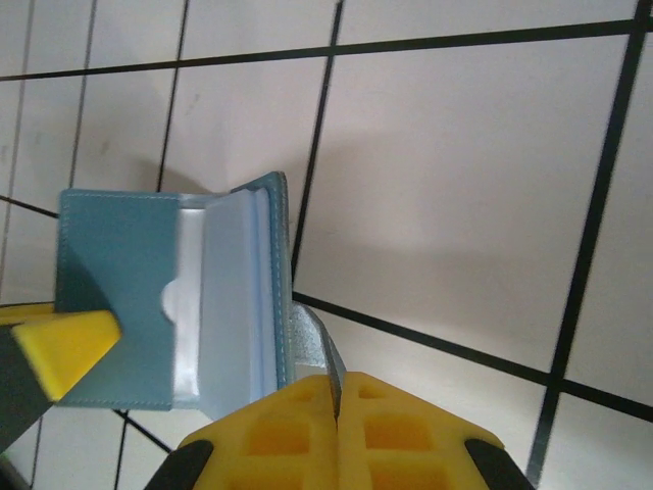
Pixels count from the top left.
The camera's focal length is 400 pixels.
[request] Judge whether the point at (210,233) lies more than 20 centimeters away from the camera.
[reply] no
[request] What's the length of the vector from the point at (210,233) to the point at (312,197)? Reply in plain English.
[reply] Straight line: 4.6 centimeters.
[request] Quick one: depth of the point at (467,260)? Reply in plain English.
[reply] That's 12.9 centimeters.
[request] Find the distance between the point at (365,304) and the camera. Reply in plain English.
[reply] It's about 14.8 centimeters away.
[request] depth of the point at (410,68)
Reply in plain English.
[reply] Roughly 14.1 centimeters from the viewpoint.
[request] Please report the distance between the lens and the point at (312,197). Reply in plain English.
[reply] Estimated at 16.3 centimeters.
[request] does the point at (442,150) exceed 5.4 centimeters in distance from the camera
[reply] yes
[request] Range to the point at (358,145)? Reply in plain English.
[reply] 15.2 centimeters.
